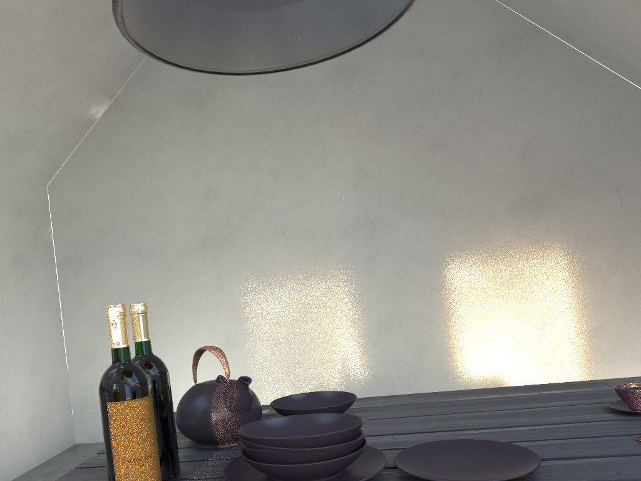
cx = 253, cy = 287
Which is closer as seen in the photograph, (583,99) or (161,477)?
(161,477)

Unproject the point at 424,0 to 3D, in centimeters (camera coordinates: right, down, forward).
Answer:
(142, -233, 445)

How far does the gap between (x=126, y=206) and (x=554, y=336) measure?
370cm

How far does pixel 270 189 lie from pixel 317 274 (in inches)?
32.4

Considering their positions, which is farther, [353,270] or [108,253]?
[108,253]

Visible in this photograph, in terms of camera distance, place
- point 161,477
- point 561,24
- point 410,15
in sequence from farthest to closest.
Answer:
point 410,15 → point 561,24 → point 161,477

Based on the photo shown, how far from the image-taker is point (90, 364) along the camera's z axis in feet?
16.2

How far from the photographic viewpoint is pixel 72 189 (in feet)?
16.3

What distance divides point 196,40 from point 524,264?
4.08 meters

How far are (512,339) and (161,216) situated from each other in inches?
121

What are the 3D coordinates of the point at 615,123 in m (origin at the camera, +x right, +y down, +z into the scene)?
(2.80, -1.26, 4.21)

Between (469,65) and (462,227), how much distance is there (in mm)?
1297

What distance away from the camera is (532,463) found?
881mm

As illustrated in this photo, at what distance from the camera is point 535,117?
4308 millimetres

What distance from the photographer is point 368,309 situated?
4.52 m

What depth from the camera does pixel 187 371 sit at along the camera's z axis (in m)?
4.78

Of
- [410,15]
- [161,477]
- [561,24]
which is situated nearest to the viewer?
[161,477]

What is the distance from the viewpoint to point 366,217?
453 centimetres

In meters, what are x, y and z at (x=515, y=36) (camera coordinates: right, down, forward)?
(2.10, -1.99, 4.33)

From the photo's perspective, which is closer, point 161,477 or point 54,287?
point 161,477

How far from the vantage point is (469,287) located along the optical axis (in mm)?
4389

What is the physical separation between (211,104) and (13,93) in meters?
1.62

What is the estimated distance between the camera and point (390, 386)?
14.7 feet
